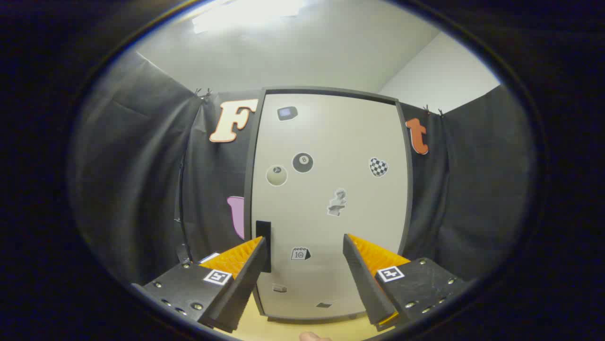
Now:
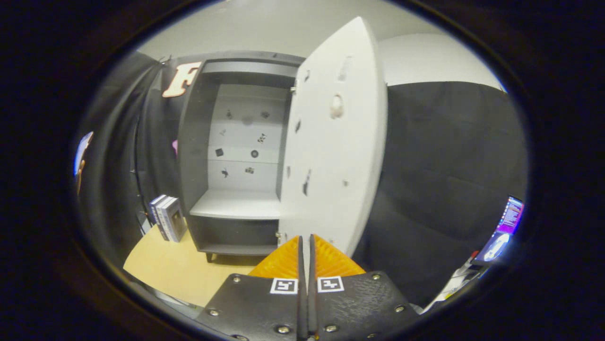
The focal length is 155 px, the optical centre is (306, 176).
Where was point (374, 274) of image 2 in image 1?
on the gripper
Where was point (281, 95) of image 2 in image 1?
hidden
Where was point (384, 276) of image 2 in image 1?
on the gripper
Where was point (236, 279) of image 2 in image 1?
on the gripper
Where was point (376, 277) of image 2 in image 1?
on the gripper
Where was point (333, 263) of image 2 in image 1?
on the gripper
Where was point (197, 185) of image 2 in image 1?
hidden
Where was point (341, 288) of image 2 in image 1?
on the gripper
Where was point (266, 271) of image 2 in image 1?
on the gripper
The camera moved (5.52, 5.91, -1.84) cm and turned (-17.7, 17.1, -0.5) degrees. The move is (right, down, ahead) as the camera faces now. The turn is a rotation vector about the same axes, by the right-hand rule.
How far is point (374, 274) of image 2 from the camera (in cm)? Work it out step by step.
In image 1: it moves with the camera, so can't triangulate
Depth by eye ≈ 6.5 cm
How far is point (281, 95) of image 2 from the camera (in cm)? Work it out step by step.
In image 1: hidden, so can't triangulate
Depth by eye ≈ 68.1 cm
